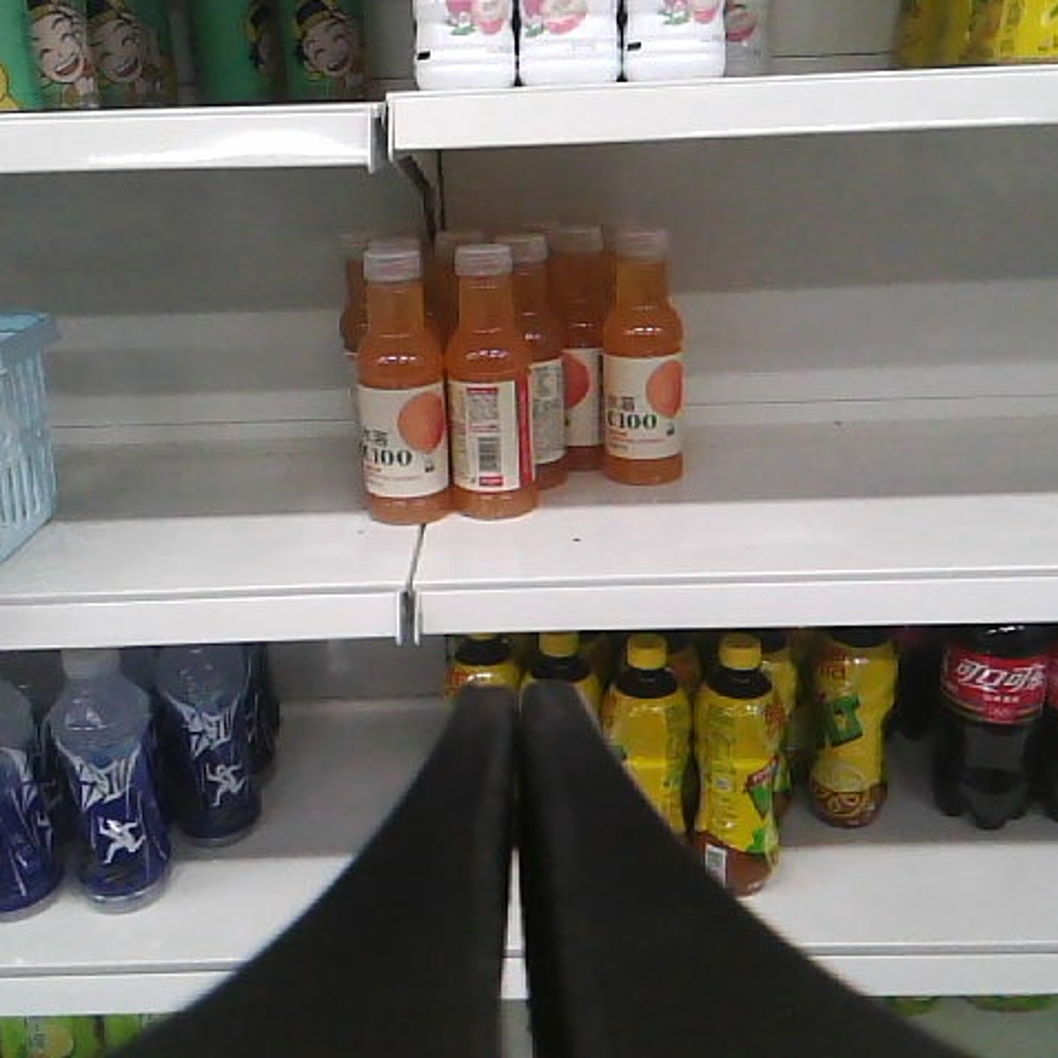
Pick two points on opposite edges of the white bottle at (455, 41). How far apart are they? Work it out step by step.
Actual span ~ 6.0 cm
Opposite edges: (415, 41), (513, 41)
Apparent span = 513 - 415 = 98 px
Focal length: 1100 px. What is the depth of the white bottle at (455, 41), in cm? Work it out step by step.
Distance = focal length * actual span / apparent span = 1100 * 6.0 / 98 = 67.3 cm
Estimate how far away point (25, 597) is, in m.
0.713
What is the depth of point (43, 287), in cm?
99.0
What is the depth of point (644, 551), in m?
0.748
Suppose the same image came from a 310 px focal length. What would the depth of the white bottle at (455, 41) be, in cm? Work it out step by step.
Distance = focal length * actual span / apparent span = 310 * 6.0 / 98 = 19.0 cm
